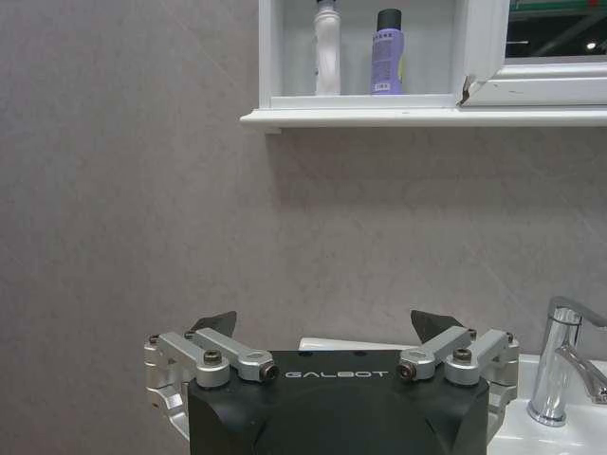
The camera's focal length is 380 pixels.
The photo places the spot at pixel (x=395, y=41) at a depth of 514 mm.
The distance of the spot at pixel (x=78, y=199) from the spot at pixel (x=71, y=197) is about 15 mm.
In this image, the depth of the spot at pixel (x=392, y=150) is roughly 607 mm.
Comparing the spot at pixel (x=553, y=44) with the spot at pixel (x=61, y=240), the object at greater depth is the spot at pixel (x=61, y=240).
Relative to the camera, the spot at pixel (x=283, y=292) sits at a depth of 677 mm.
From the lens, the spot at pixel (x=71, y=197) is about 719 mm away.
